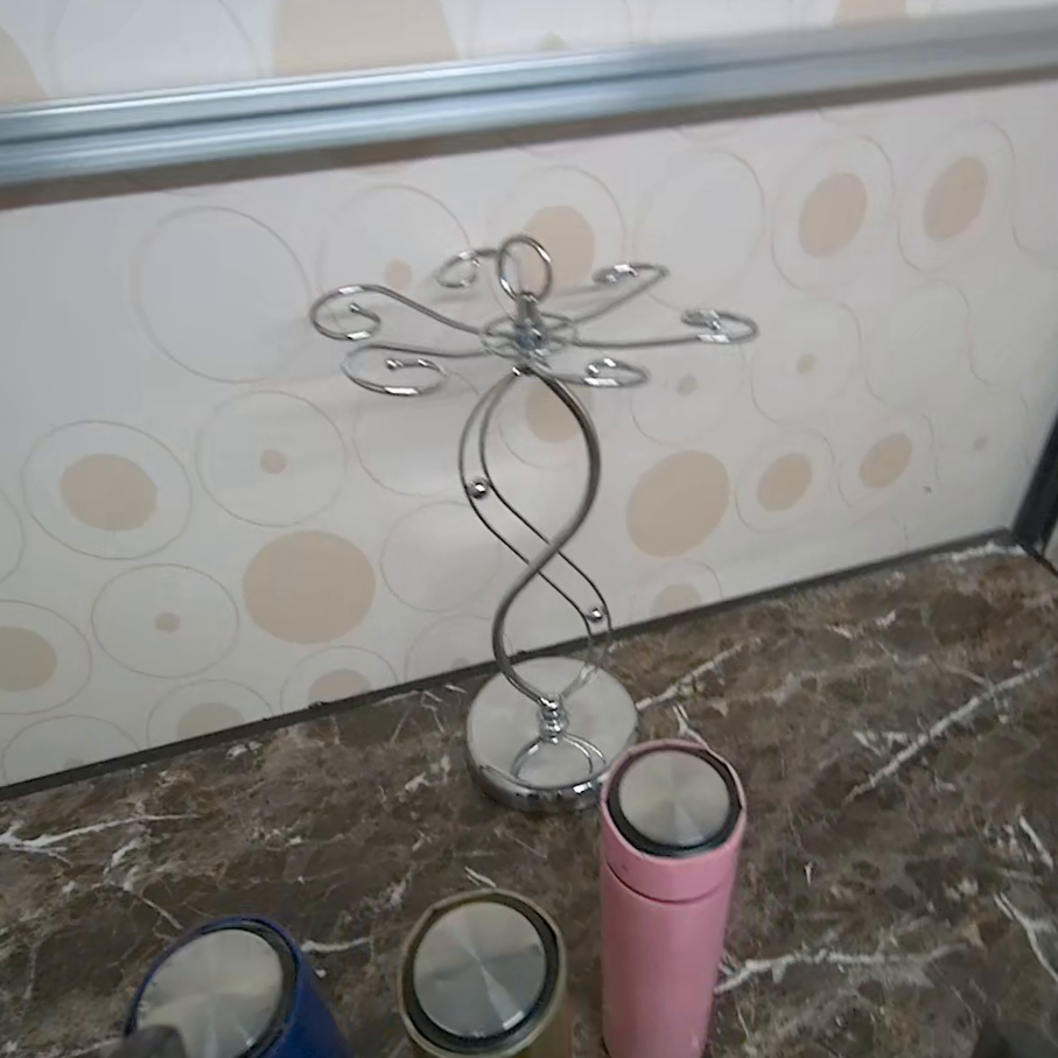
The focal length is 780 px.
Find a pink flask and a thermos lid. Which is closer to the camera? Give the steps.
Pink flask: pixel (673, 806), depth ≈ 33.7 cm
Thermos lid: pixel (222, 986), depth ≈ 28.4 cm
Comparison: 28.4 < 33.7
Closer: thermos lid
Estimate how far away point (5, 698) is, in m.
0.61
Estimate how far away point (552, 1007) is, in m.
0.28
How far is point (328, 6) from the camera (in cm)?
42.7
